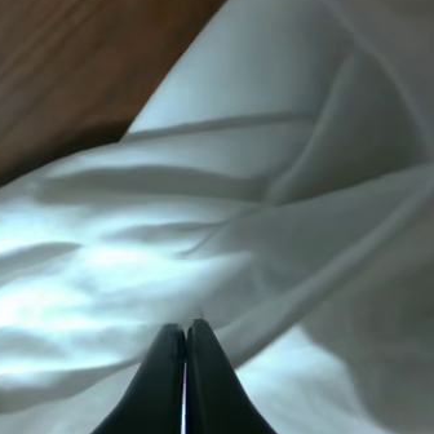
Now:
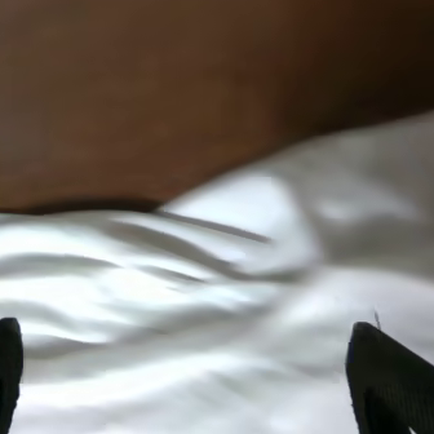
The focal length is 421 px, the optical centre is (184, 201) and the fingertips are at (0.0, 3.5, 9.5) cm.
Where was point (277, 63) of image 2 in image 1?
out of view
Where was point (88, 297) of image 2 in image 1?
[59, 302]
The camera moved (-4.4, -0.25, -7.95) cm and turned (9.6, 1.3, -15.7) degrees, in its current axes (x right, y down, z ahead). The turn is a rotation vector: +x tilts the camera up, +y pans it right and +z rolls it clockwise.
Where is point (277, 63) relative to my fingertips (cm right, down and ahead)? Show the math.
Match in image 1: out of view, so can't triangulate
Depth by eye ~ 22.0 cm
Right of the camera = (x - centre x) * depth / focal length = (277 - 184) * 22.0 / 421 = 4.9 cm
Down from the camera = (y - centre y) * depth / focal length = (63 - 201) * 22.0 / 421 = -7.2 cm
From the fingertips = (right, down, depth) - fingertips = (4.9, -7.2, 22.0) - (0.0, 3.5, 9.5) = (4.9, -10.7, 12.5) cm
Between the fingers? no
